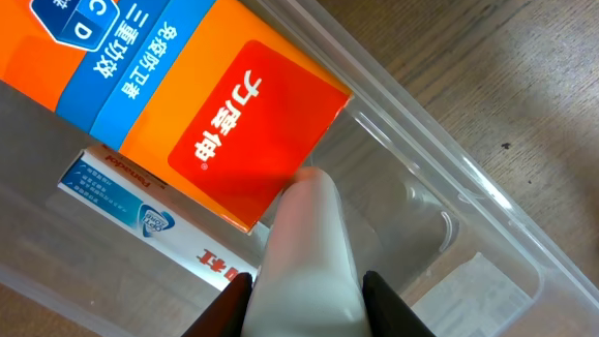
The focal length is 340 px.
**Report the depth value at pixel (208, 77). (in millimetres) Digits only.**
113

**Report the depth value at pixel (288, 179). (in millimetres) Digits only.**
126

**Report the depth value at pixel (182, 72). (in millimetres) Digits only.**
112

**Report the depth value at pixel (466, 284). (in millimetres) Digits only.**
210

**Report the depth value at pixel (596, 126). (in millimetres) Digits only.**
215

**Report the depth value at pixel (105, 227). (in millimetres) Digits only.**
217

